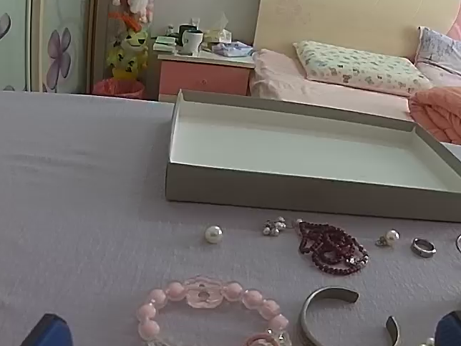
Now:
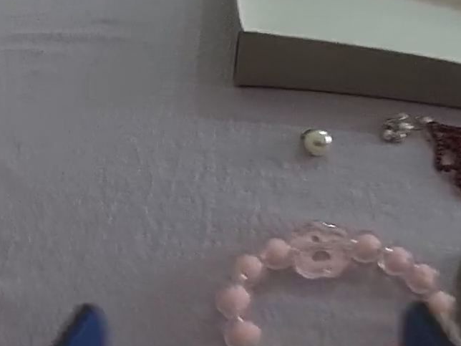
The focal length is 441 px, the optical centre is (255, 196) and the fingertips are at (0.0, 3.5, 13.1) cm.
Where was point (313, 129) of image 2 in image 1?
[211, 226]
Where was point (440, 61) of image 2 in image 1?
[324, 180]
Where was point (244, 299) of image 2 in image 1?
[152, 311]
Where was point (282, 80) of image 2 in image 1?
[198, 197]
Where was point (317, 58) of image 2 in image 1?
[220, 181]
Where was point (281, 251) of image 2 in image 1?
[178, 289]
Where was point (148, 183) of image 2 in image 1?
[103, 254]
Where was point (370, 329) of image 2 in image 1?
[231, 335]
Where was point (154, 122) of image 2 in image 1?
[110, 221]
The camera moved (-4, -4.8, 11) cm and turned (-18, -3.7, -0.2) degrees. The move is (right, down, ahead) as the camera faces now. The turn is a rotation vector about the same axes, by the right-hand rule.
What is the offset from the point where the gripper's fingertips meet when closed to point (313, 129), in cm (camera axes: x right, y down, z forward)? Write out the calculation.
Match in image 1: (211, 226)
Lens distortion: small
With the camera's turn undone = (211, 226) rotated by (18, 3.7, 0.2) degrees = (239, 85)
Shift in x = 239 − 313 = -74 px
Pixels from centre = 239 − 255 = -16 px
Depth = (focal length × move right − pixels from centre × move ahead) ÷ shift = (441 × (-4) − (-16) × 11) ÷ (-74) = (-1764 − (-176)) ÷ (-74) = -1588 ÷ (-74) = 21.5 cm
Right of the camera = (x − centre x) × depth ÷ focal length = (313 − 255) × 21.5 ÷ 441 = 2.8 cm
Down from the camera = (y − centre y) × depth ÷ focal length = (129 − 196) × 21.5 ÷ 441 = -3.3 cm
From the fingertips = (right, down, depth) − fingertips = (2.8, -3.3, 21.5) − (0.0, 3.5, 13.1) = (2.8, -6.8, 8.4) cm
Between the fingers? no
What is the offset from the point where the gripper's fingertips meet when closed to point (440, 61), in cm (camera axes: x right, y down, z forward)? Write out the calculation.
Match in image 1: (324, 180)
Lens distortion: too large to triangulate
Estimated depth ≈ 23.2 cm
Right of the camera ≈ 10.8 cm
Down from the camera ≈ -7.9 cm
From the fingertips = (right, down, depth) − fingertips = (10.8, -7.9, 23.2) − (0.0, 3.5, 13.1) = (10.8, -11.4, 10.1) cm
Between the fingers? no
